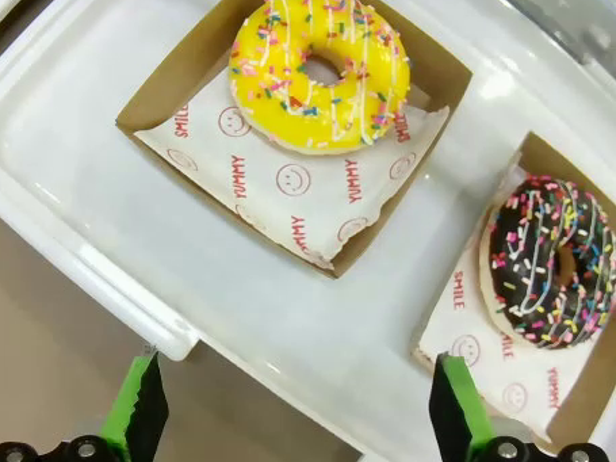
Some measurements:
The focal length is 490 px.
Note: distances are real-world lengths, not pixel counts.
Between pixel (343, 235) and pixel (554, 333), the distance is 12.4 cm.
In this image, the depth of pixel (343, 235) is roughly 24.4 cm.
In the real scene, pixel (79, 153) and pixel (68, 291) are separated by 7.3 cm, point to point.
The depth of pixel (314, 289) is 24.8 cm.
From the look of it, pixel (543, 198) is 24.3 cm from the camera.
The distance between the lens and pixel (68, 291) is 23.3 cm.
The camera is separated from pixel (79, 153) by 23.4 cm.
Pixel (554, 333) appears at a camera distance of 23.1 cm.
